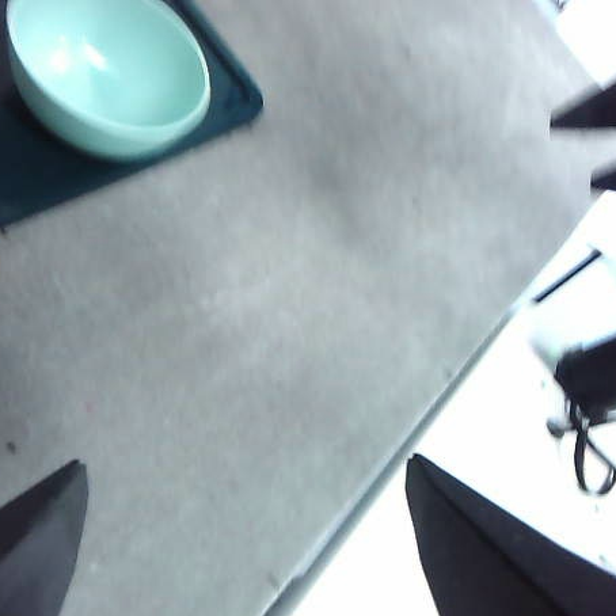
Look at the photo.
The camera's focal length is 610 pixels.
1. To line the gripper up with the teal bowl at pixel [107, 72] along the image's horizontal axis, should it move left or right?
Left
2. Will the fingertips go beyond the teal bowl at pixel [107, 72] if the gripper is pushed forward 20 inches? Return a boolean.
True
